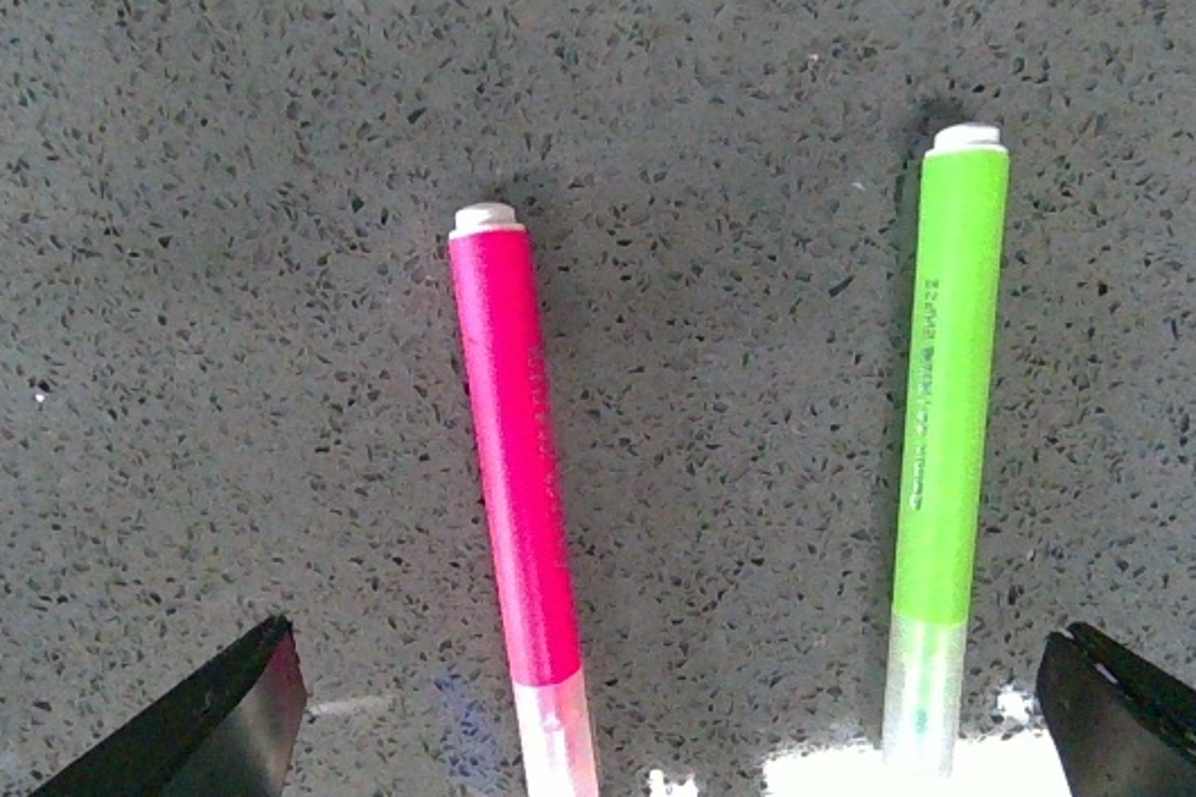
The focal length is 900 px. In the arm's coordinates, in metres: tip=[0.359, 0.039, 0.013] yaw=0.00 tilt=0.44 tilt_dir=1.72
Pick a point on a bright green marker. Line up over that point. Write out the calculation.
Bright green marker: pixel (942, 461)
Going straight down, the gripper lands at: (648, 513)
Gap right in the image ~ 0.057 m
Gap up in the image ~ 0.014 m
Image right, in the arm's axes = (cos(yaw), sin(yaw)) = (cos(0.00), sin(0.00)) = (1.000, 0.000)
Image up, in the arm's axes = (-sin(yaw), cos(yaw)) = (0.000, 1.000)
Move = gap right * image right + gap up * image up = 0.057 * (1.000, 0.000) + 0.014 * (0.000, 1.000) = (0.057, 0.014) m
New position = tip + move = (0.359, 0.039) + (0.057, 0.014) = (0.416, 0.053) m
Distance to move = sqrt(0.057**2 + 0.014**2) = 0.059 m
Lined up before the move (within 0.02 m)? 0.059 >= 0.02, so no
